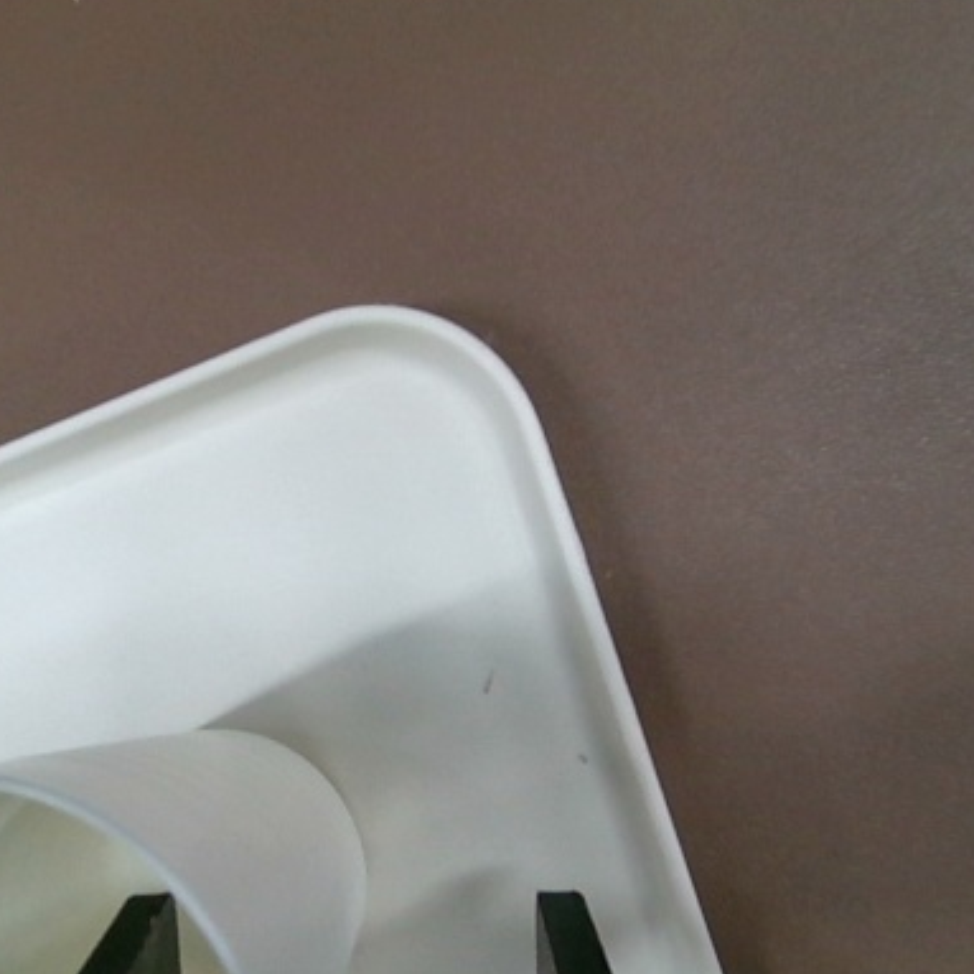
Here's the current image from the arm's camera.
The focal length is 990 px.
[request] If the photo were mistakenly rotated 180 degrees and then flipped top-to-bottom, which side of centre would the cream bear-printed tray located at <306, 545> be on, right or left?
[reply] right
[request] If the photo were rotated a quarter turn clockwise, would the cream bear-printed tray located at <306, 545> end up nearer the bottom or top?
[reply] top
